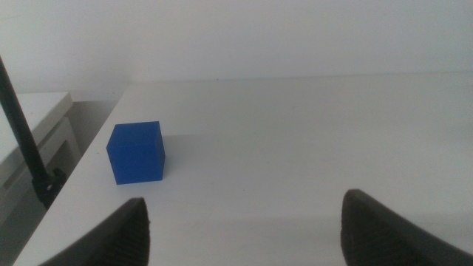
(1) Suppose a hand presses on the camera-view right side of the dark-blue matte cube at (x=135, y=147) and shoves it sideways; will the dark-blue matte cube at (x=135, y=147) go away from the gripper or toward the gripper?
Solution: away from the gripper
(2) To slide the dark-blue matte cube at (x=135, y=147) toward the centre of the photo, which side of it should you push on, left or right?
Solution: left
